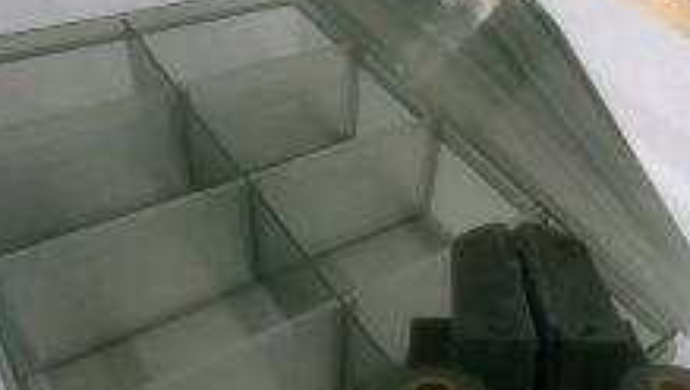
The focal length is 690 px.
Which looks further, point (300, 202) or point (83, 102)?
point (83, 102)

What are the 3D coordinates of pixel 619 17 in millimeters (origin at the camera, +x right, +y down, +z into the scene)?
(148, -96, 356)

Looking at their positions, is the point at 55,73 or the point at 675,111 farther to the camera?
the point at 675,111

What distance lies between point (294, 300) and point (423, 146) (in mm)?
62

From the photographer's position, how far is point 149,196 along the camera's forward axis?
0.761 ft

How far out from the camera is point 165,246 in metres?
0.18

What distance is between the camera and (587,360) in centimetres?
7.2

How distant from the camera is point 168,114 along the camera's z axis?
0.714 ft

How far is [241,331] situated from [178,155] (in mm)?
64

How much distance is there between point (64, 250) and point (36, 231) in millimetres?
59

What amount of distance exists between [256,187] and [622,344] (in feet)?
0.40

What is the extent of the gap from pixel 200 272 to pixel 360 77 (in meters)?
0.09

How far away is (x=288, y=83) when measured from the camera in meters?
0.23

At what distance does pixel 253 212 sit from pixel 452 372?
0.12 metres

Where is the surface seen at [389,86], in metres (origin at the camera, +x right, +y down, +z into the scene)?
(0.016, -0.036, 0.233)

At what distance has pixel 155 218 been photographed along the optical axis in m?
0.18

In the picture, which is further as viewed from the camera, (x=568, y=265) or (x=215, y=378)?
(x=215, y=378)

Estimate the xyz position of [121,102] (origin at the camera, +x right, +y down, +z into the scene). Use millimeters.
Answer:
(-62, -26, 208)

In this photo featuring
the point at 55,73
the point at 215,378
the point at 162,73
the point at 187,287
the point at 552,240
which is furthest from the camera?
the point at 55,73

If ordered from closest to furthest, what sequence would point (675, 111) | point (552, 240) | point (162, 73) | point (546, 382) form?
1. point (546, 382)
2. point (552, 240)
3. point (162, 73)
4. point (675, 111)

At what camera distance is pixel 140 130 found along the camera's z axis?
21.6 cm

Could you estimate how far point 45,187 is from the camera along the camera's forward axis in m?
0.21

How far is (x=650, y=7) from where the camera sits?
1.366 ft
